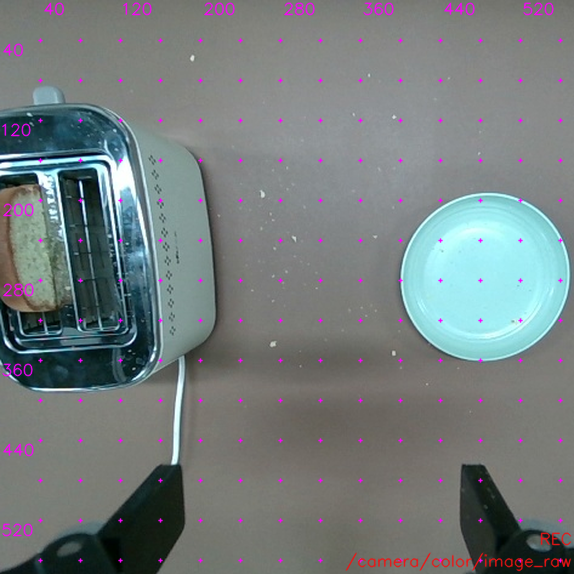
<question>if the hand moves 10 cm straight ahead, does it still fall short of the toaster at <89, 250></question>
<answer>yes</answer>
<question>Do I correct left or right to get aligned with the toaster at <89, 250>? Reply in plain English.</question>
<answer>left</answer>
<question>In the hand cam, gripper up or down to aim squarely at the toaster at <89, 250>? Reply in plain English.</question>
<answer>Should be up.</answer>
